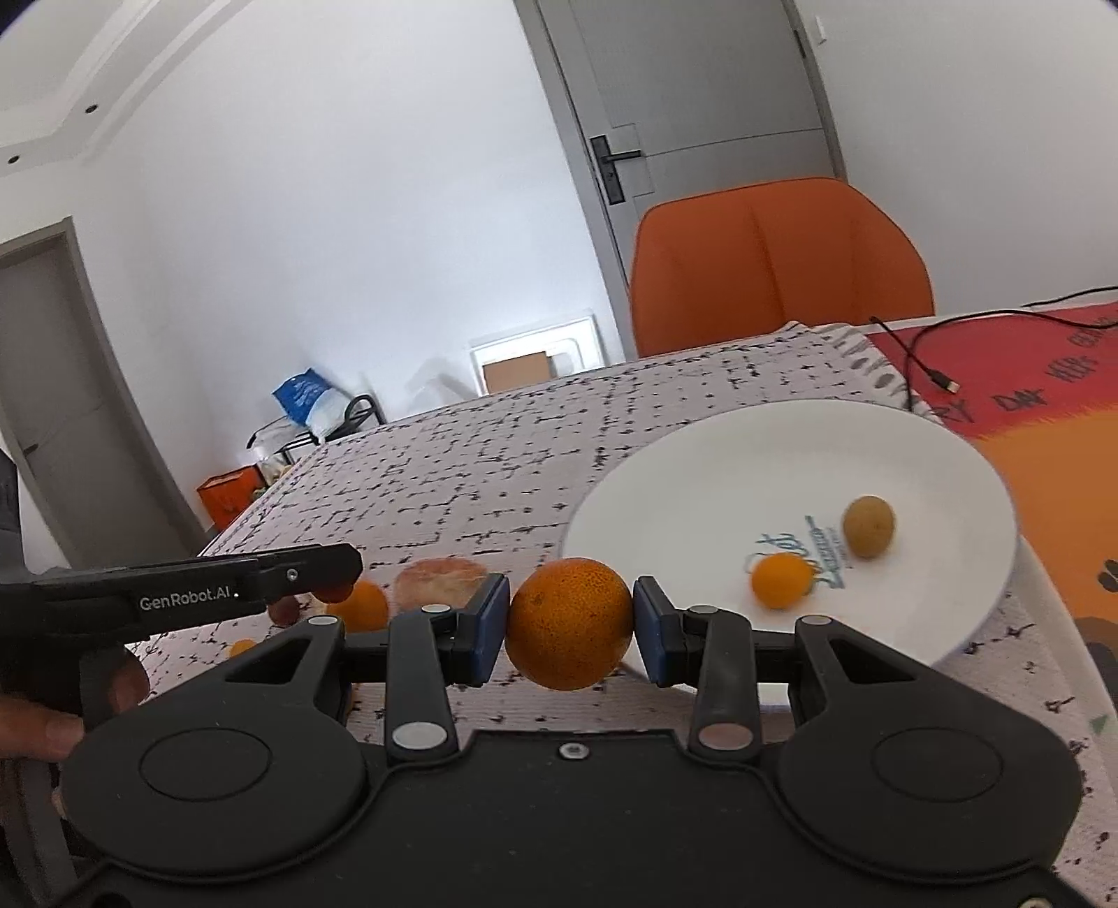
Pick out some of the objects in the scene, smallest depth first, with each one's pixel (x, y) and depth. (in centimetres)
- brown round fruit: [869, 522]; 20.2 cm
- brown round fruit: [453, 581]; 27.3 cm
- white plate: [692, 510]; 27.4 cm
- orange chair: [750, 260]; 72.1 cm
- gray door: [671, 99]; 132.8 cm
- brown cardboard box: [535, 368]; 178.9 cm
- blue plastic bag: [307, 399]; 183.0 cm
- orange box: [225, 496]; 216.6 cm

